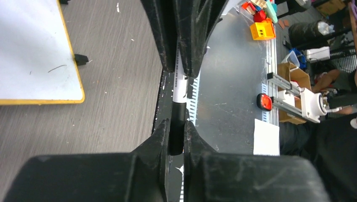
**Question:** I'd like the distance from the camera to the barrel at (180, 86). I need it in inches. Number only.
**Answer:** 5.0

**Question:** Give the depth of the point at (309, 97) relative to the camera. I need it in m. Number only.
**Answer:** 0.886

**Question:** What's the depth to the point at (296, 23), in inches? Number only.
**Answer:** 117.6

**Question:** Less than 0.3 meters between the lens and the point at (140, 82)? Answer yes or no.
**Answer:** no

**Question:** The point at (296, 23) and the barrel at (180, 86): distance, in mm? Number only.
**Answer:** 3704

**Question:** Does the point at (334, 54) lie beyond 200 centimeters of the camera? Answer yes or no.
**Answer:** yes

